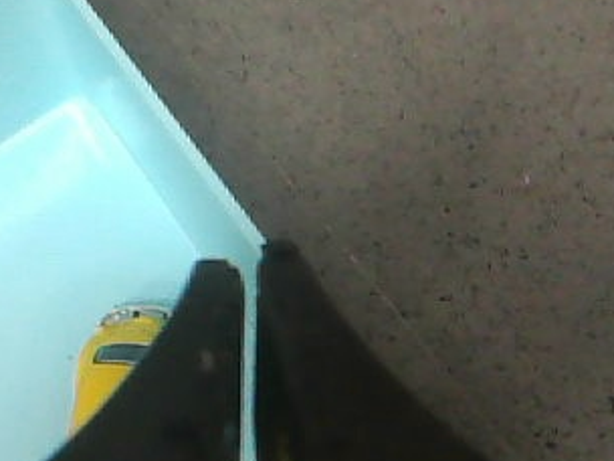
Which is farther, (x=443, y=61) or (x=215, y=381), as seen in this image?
(x=443, y=61)

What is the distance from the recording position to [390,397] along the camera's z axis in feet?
0.277

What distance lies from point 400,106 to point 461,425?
0.446ft

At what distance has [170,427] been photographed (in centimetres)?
7.8

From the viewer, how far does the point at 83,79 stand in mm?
424

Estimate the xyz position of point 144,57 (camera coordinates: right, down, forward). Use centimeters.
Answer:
(-7.5, -7.9, 45.2)

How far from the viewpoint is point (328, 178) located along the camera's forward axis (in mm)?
427

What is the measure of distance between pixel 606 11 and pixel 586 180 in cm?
8.5

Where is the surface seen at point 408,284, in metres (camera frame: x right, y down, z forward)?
(0.041, 0.021, 0.410)

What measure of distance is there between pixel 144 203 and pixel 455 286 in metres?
0.131

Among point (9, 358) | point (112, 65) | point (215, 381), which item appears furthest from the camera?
point (9, 358)

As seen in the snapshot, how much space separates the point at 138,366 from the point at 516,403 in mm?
324

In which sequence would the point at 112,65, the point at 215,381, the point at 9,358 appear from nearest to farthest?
the point at 215,381, the point at 112,65, the point at 9,358

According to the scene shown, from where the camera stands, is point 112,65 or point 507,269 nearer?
point 112,65

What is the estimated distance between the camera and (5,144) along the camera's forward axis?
426 millimetres

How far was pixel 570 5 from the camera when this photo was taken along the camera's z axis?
1.491ft

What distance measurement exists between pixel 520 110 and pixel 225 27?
0.138m

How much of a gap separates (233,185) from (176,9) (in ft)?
0.317

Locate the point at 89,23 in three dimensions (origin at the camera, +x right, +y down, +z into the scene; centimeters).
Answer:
(-7.7, -7.3, 34.2)

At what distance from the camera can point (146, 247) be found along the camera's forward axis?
0.409 meters

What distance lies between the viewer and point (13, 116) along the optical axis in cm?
41.6

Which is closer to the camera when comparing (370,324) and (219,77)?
(370,324)

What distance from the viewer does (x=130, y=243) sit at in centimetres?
41.0
